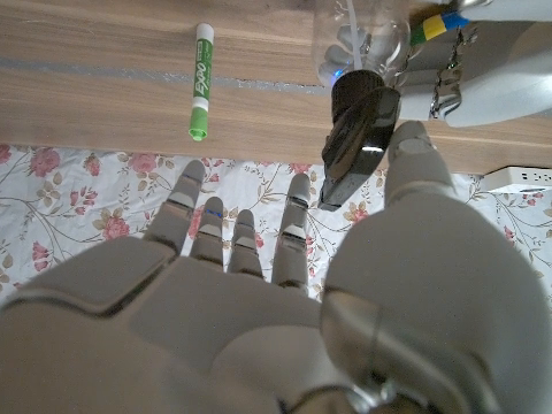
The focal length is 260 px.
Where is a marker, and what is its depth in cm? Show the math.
Position in the image: (200, 81)
Endpoints: (197, 140), (206, 24)
Size in pixels = √((206 - 197)² + (140 - 24)²) = 116 px
Real size ≈ 12.2 cm
Distance = focal length × real size / size in pixels = 260 × 12.2 / 116 = 27.3 cm
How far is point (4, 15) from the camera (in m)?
0.267
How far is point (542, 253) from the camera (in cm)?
70.0
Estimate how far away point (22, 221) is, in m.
0.541
